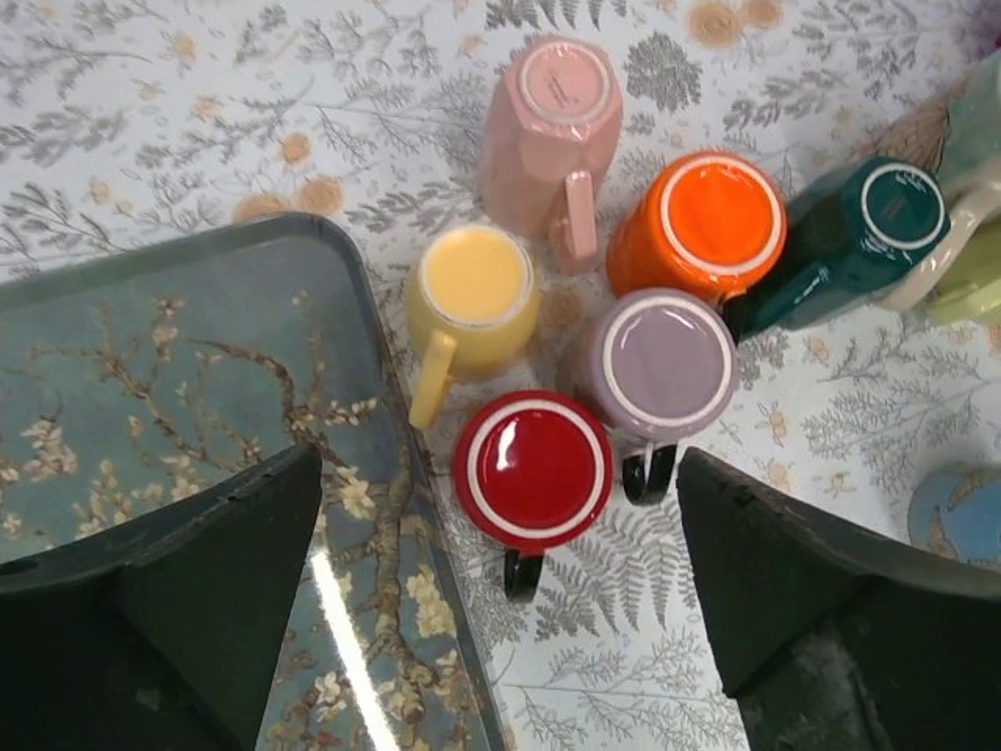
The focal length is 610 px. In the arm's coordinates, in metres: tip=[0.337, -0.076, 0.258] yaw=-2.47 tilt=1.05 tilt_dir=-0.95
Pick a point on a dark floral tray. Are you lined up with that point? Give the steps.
Dark floral tray: at (165, 366)
Spot straight below the gripper: (471, 478)
Error right in the picture ≈ -0.190 m
Error up in the picture ≈ 0.068 m
Picture right, in the arm's axes = (cos(yaw), sin(yaw)) = (cos(-2.47), sin(-2.47)) = (-0.783, -0.622)
Picture up, in the arm's axes = (-sin(yaw), cos(yaw)) = (0.622, -0.783)
Move = error right · picture right + error up · picture up = -0.190 · (-0.783, -0.622) + 0.068 · (0.622, -0.783) = (0.191, 0.065) m
New position = tip + move = (0.337, -0.076) + (0.191, 0.065) = (0.528, -0.011) m
Length of the move = √(0.191² + 0.065²) = 0.202 m
Lined up (within 0.02 m)? 0.202 ≥ 0.02, so no
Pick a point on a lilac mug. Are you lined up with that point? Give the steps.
Lilac mug: at (651, 366)
Spot straight below the gripper: (471, 478)
Error right in the picture ≈ 0.094 m
Error up in the picture ≈ 0.059 m
Picture right, in the arm's axes = (cos(yaw), sin(yaw)) = (cos(-2.47), sin(-2.47)) = (-0.783, -0.622)
Picture up, in the arm's axes = (-sin(yaw), cos(yaw)) = (0.622, -0.783)
Move = error right · picture right + error up · picture up = 0.094 · (-0.783, -0.622) + 0.059 · (0.622, -0.783) = (-0.037, -0.105) m
New position = tip + move = (0.337, -0.076) + (-0.037, -0.105) = (0.300, -0.181) m
Length of the move = √((-0.037)² + (-0.105)²) = 0.111 m
Lined up (within 0.02 m)? 0.111 ≥ 0.02, so no
